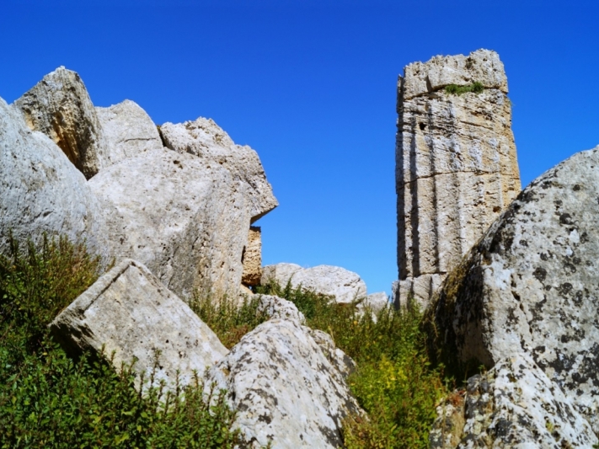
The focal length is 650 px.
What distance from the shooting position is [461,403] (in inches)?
166

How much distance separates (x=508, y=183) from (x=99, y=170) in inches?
307

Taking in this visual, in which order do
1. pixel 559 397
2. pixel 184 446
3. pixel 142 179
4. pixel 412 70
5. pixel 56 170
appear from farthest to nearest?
pixel 412 70, pixel 142 179, pixel 56 170, pixel 559 397, pixel 184 446

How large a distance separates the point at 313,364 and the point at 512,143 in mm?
9659

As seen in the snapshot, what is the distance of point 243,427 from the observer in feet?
11.8

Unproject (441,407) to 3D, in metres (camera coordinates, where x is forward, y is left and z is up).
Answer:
(4.23, -0.93, -1.19)

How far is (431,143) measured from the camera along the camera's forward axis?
41.1 ft

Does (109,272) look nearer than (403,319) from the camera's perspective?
Yes

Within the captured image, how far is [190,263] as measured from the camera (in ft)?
24.9

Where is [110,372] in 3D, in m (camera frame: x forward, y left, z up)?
(4.04, 1.17, -0.92)

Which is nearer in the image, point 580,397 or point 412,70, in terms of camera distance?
point 580,397

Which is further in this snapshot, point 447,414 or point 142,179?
point 142,179

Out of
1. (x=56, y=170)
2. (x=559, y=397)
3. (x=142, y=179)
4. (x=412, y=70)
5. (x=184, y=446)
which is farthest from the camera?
(x=412, y=70)

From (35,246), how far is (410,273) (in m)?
8.17

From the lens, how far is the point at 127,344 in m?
4.44

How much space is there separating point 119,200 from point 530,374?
4.77 m

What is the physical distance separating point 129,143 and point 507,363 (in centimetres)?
815

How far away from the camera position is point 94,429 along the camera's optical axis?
3421mm

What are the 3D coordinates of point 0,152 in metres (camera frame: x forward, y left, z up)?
(5.15, 2.36, 0.57)

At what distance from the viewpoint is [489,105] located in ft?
42.2

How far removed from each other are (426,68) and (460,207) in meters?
3.04

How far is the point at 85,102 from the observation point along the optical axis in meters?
8.13

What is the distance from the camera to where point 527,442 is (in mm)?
3553
